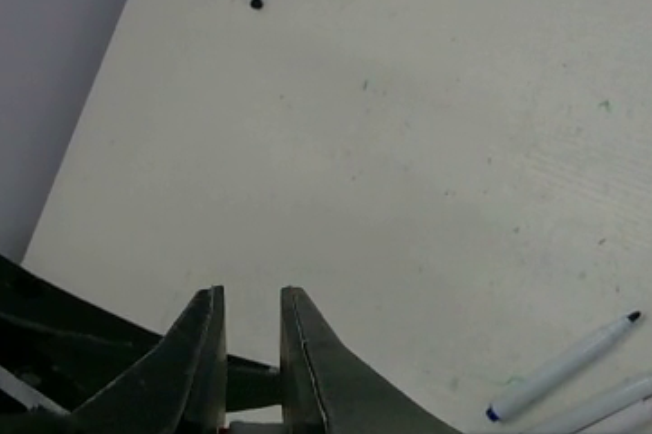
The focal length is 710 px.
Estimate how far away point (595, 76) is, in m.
0.362
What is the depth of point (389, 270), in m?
0.422
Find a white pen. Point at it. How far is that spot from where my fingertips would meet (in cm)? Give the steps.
Where the fingertips would meet: at (253, 270), depth: about 14.9 cm
White pen: at (584, 353), depth: about 32.8 cm
Forward = object depth - fingertip depth = 32.8 - 14.9 = 17.9 cm
Right of the fingertips: about 15.2 cm
Down from the fingertips: about 6.1 cm
Total distance = sqrt(forward^2 + right^2 + down^2) = sqrt(17.9^2 + 15.2^2 + 6.1^2) = 24.3 cm
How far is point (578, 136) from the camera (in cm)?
36.0
